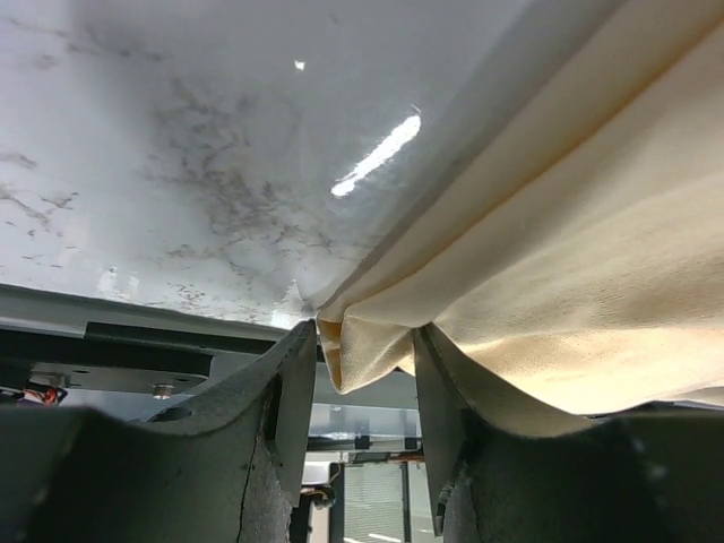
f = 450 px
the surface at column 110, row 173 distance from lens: 7.6 cm.
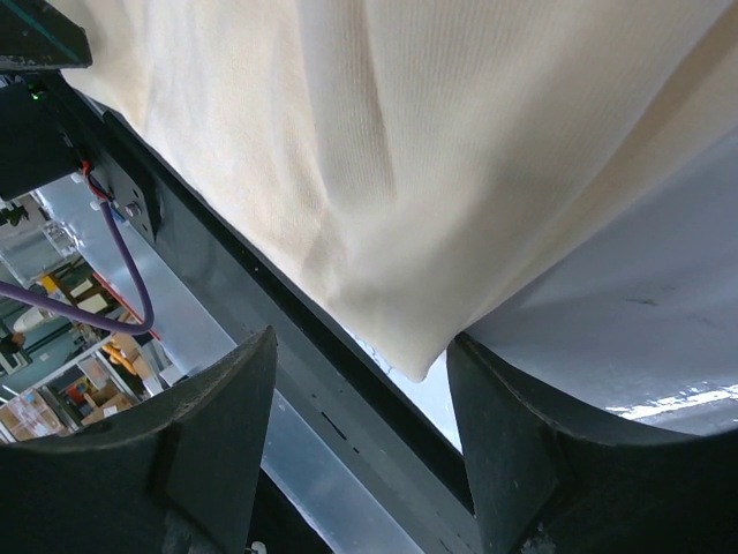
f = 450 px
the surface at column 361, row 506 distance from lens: 36.8 cm.
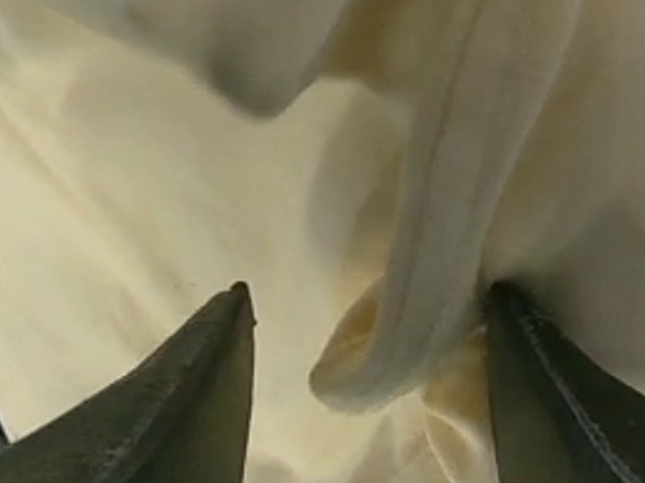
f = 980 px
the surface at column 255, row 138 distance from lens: 16.3 cm.
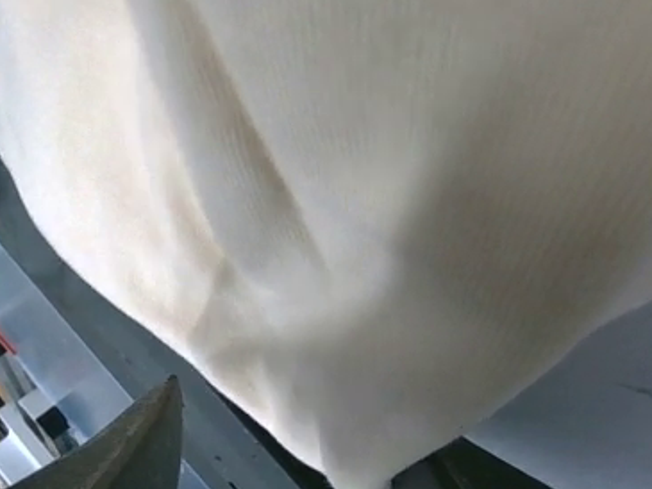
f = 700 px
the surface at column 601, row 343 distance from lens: 9.5 cm.
